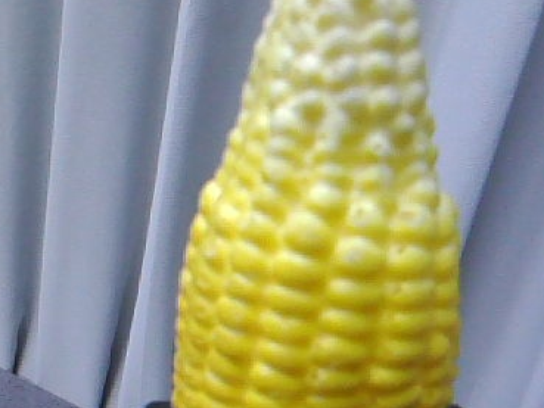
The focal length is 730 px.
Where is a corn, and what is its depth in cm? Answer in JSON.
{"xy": [317, 330], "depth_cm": 9.2}
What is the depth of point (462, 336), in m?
0.673
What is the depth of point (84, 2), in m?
0.657
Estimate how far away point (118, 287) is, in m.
0.802
